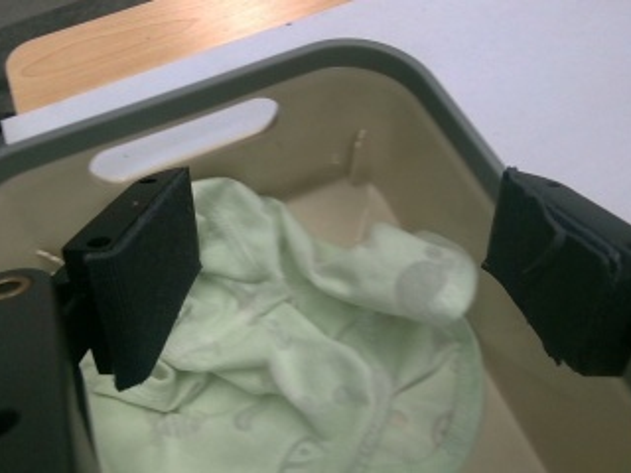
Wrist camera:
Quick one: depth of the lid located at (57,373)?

not in this picture

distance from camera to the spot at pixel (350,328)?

~19 cm

